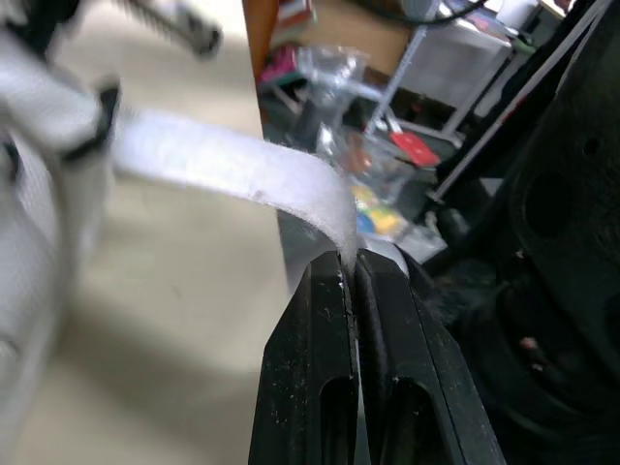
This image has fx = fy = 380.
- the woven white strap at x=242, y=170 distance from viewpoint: 8.7 centimetres.
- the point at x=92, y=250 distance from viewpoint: 12.1 centimetres.
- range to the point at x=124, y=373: 10.2 centimetres.
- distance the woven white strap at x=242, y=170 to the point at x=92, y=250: 6.8 centimetres.
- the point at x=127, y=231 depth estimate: 13.3 centimetres.
